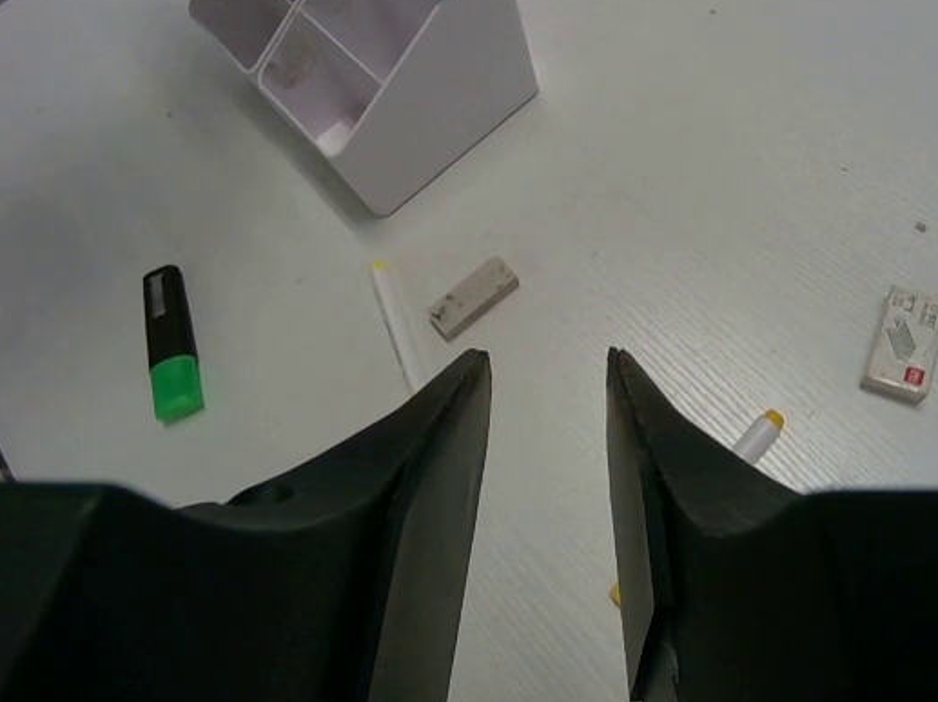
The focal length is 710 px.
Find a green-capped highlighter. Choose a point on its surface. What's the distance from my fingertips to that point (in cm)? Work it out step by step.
Where the fingertips would meet: pixel (547, 367), depth ≈ 14.9 cm
Green-capped highlighter: pixel (175, 381), depth ≈ 41.7 cm
Ahead = object depth − fingertip depth = 41.7 − 14.9 = 26.8 cm
Right of the fingertips ≈ -23.2 cm
Down from the fingertips ≈ 3.9 cm
Distance = √(ahead² + right² + down²) = √(26.8² + (-23.2)² + 3.9²) = 35.7 cm
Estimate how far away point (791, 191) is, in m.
0.425
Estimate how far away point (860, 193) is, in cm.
41.8
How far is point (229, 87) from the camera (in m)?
0.536
